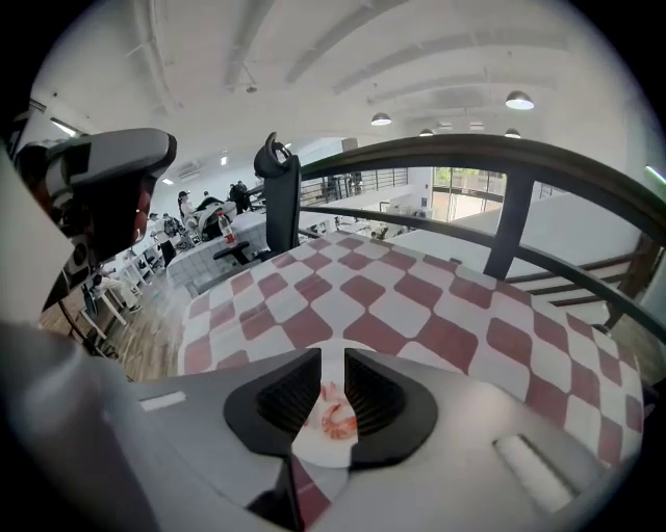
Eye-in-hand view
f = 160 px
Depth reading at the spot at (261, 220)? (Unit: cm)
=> 103.6 centimetres
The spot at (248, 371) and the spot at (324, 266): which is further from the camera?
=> the spot at (324, 266)
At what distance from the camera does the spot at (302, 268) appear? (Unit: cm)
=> 41.2 centimetres
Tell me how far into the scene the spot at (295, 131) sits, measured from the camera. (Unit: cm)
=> 309.5 centimetres
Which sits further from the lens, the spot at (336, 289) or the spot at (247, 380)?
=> the spot at (336, 289)
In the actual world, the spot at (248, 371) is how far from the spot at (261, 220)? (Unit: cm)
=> 114.1 centimetres
